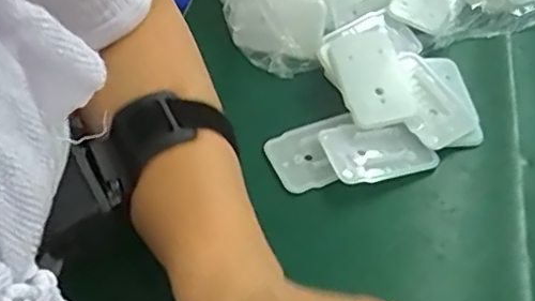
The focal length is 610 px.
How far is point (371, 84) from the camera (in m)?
0.39
